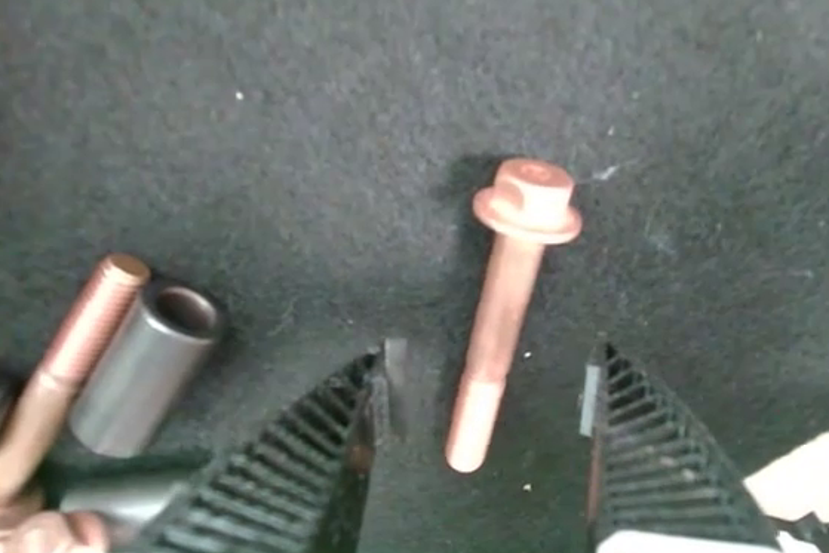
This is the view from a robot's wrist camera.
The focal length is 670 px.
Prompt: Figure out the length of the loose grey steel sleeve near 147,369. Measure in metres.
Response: Somewhere around 0.041 m.

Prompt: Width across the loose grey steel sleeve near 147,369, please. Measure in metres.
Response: It measures about 0.017 m.

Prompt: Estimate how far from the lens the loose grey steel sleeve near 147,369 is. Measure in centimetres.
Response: Approximately 13.7 cm.

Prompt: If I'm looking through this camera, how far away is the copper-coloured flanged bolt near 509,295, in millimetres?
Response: 138 mm, roughly.

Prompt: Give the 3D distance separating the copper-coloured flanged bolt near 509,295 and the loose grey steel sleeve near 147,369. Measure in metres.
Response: Close to 0.075 m.

